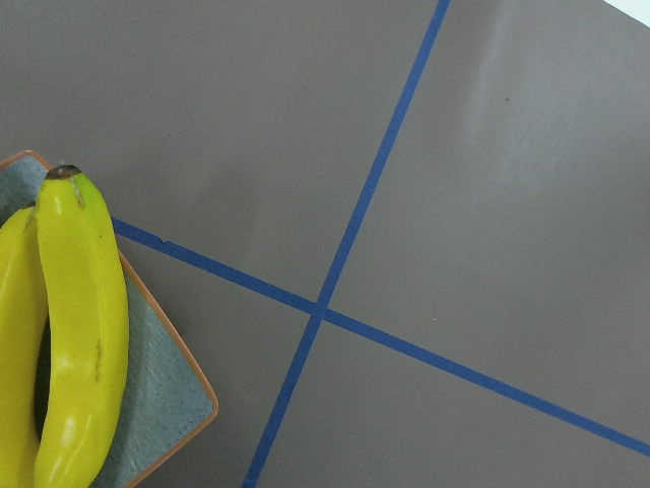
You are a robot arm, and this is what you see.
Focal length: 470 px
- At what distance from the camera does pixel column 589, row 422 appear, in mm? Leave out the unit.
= 426
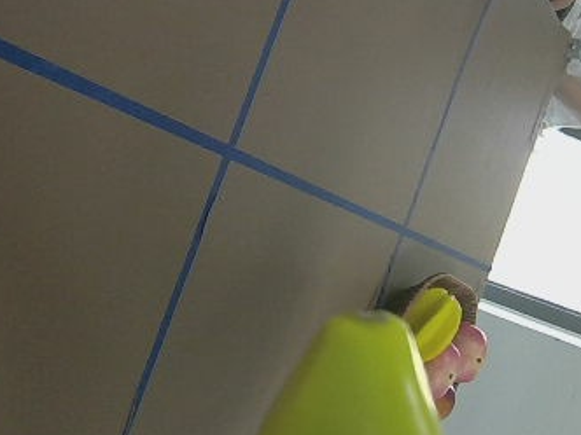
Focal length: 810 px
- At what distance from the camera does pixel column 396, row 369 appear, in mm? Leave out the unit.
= 230
